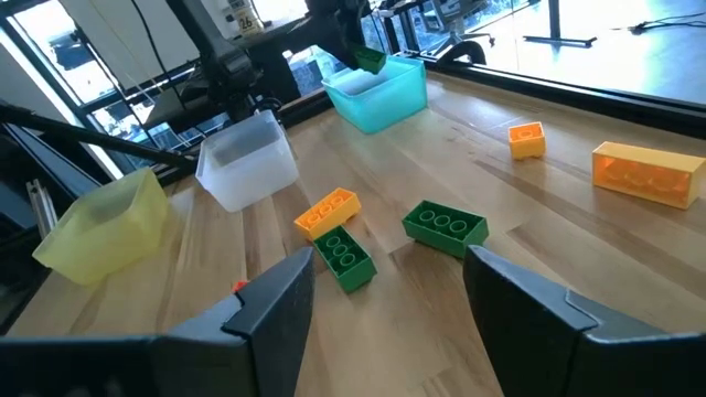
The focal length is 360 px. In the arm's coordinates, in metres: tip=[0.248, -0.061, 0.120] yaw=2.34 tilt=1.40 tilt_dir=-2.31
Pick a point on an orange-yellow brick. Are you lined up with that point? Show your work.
Orange-yellow brick: at (525, 136)
Spot straight below the gripper: below the picture
Error right in the picture: about 0.127 m
Error up in the picture: about 0.251 m
Picture right, in the arm's axes = (cos(yaw), sin(yaw)) = (cos(2.34), sin(2.34)) = (-0.696, 0.718)
Picture up, in the arm's axes = (-sin(yaw), cos(yaw)) = (-0.718, -0.696)
Move = error right * picture right + error up * picture up = 0.127 * (-0.696, 0.718) + 0.251 * (-0.718, -0.696) = (-0.269, -0.084) m
Goal = tip + move = (0.248, -0.061) + (-0.269, -0.084) = (-0.021, -0.145) m
Length of the move = sqrt((-0.269)^2 + (-0.084)^2) = 0.282 m
Lined up (within 0.02 m)? 0.282 >= 0.02, so no
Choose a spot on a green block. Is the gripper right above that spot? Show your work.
Green block: at (442, 226)
Spot straight below the gripper: below the picture
Error right in the picture: about 0.023 m
Error up in the picture: about 0.155 m
Picture right, in the arm's axes = (cos(yaw), sin(yaw)) = (cos(2.34), sin(2.34)) = (-0.696, 0.718)
Picture up, in the arm's axes = (-sin(yaw), cos(yaw)) = (-0.718, -0.696)
Move = error right * picture right + error up * picture up = 0.023 * (-0.696, 0.718) + 0.155 * (-0.718, -0.696) = (-0.127, -0.091) m
Goal = tip + move = (0.248, -0.061) + (-0.127, -0.091) = (0.121, -0.152) m
Length of the move = sqrt((-0.127)^2 + (-0.091)^2) = 0.156 m
Lined up (within 0.02 m)? 0.156 >= 0.02, so no
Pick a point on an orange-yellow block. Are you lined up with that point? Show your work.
Orange-yellow block: at (651, 174)
Spot straight below the gripper: below the picture
Error right in the picture: about 0.174 m
Error up in the picture: about 0.143 m
Picture right, in the arm's axes = (cos(yaw), sin(yaw)) = (cos(2.34), sin(2.34)) = (-0.696, 0.718)
Picture up, in the arm's axes = (-sin(yaw), cos(yaw)) = (-0.718, -0.696)
Move = error right * picture right + error up * picture up = 0.174 * (-0.696, 0.718) + 0.143 * (-0.718, -0.696) = (-0.224, 0.025) m
Goal = tip + move = (0.248, -0.061) + (-0.224, 0.025) = (0.024, -0.036) m
Length of the move = sqrt((-0.224)^2 + 0.025^2) = 0.225 m
Lined up (within 0.02 m)? 0.225 >= 0.02, so no
